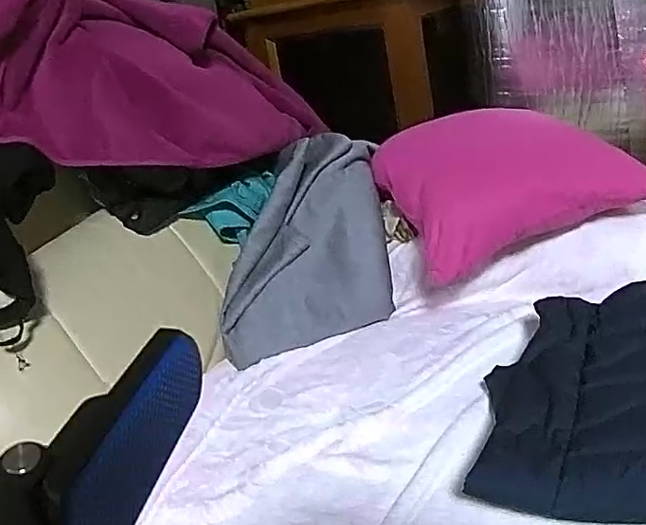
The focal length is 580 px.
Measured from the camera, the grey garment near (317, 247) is 905 mm away.
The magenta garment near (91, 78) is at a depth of 727 mm.
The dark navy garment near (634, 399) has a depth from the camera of 485 mm.
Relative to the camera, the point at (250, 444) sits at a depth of 672 mm.
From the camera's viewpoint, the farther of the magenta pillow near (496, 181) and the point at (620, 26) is the point at (620, 26).
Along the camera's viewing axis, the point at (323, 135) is 1040 mm out.
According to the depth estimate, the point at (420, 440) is 609 mm from the camera.
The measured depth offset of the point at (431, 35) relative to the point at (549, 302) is 464 mm.
